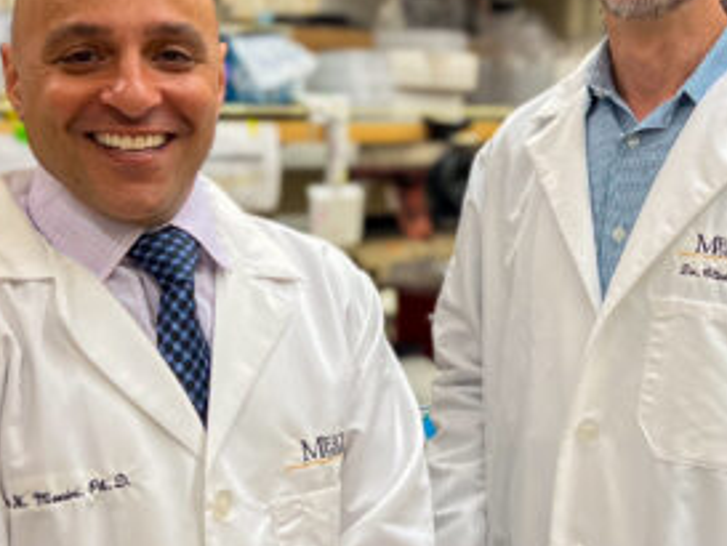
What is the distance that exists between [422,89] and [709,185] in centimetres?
112

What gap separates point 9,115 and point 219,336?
0.91 meters

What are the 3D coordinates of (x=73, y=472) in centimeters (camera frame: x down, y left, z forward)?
(17, 25, 110)

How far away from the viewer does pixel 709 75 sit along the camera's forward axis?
4.55ft

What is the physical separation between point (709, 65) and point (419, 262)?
1408mm

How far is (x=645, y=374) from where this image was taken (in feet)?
4.39

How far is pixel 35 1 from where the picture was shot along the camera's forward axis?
1123 millimetres

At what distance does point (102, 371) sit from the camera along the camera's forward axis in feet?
3.69

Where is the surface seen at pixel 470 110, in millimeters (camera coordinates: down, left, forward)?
(-315, -207, 2450)

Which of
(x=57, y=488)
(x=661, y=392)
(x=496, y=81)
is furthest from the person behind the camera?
(x=496, y=81)

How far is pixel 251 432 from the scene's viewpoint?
3.85 ft

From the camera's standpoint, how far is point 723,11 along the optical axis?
1438 mm

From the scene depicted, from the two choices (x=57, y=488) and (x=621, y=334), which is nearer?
(x=57, y=488)

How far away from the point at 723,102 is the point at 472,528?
1.84 feet

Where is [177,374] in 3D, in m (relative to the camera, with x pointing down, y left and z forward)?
(0.09, 0.17, 1.18)

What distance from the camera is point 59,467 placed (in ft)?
3.61

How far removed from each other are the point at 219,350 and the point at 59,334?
14cm

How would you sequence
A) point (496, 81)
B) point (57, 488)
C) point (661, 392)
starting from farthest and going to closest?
point (496, 81)
point (661, 392)
point (57, 488)

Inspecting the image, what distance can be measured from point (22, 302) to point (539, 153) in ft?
2.06

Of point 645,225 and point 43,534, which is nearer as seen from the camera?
point 43,534

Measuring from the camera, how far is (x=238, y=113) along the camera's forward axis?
2105 millimetres

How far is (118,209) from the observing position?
45.7 inches
